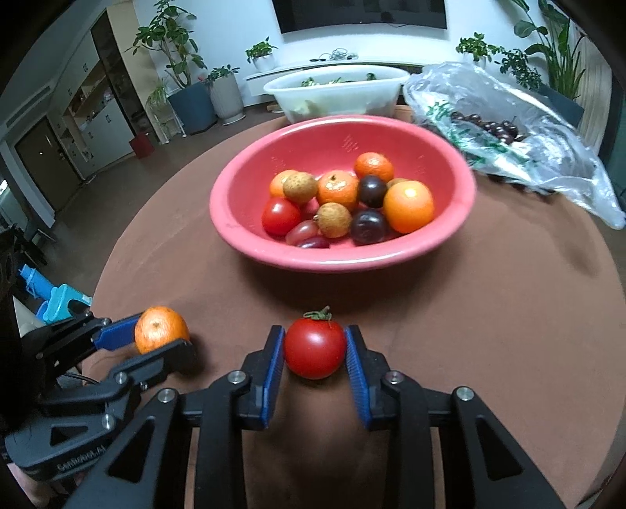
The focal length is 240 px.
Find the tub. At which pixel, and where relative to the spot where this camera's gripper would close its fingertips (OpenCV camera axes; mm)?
(336, 98), offset (27, -253, 112)

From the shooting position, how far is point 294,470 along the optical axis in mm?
100

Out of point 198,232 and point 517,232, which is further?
point 198,232

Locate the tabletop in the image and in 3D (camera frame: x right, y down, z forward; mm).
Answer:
[508, 313], at (137, 29, 126)

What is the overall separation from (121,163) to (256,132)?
11.926ft

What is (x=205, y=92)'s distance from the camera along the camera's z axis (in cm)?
160.2

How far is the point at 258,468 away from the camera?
102mm

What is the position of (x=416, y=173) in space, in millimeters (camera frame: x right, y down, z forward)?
(92, -88, 187)

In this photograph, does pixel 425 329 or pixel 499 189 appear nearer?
pixel 425 329

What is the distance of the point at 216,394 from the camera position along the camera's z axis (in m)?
0.068

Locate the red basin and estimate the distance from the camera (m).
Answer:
(250, 239), 0.124 m

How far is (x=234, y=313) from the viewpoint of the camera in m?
0.166

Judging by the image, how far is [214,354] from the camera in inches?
5.88

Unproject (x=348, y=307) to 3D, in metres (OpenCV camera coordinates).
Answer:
(0.022, 0.023, 0.154)

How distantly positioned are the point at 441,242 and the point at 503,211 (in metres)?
0.153

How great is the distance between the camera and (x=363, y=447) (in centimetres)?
10.3

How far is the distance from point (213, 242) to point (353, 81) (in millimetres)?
379

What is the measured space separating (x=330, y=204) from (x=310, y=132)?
0.328 feet

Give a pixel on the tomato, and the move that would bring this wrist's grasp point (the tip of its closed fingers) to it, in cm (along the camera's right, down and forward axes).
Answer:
(315,348), offset (-0.1, -0.2, -2.5)

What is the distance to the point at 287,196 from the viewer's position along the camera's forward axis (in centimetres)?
17.9

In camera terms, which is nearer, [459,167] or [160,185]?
[459,167]

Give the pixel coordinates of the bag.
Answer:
(548, 156)
